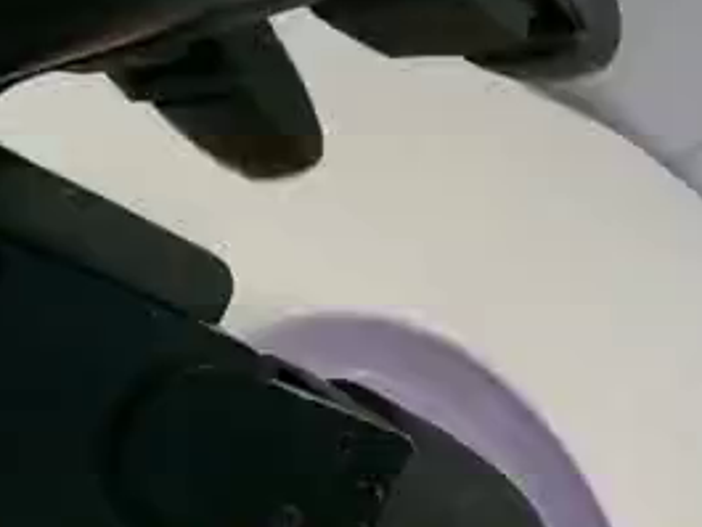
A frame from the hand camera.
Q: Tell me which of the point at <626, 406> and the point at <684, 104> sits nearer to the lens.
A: the point at <626, 406>
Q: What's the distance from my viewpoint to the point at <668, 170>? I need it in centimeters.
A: approximately 59.3 cm
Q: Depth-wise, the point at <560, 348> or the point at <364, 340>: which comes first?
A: the point at <364, 340>
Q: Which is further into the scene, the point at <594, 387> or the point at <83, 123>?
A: the point at <594, 387>
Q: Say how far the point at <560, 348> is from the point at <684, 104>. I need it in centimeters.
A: approximately 18.3 cm
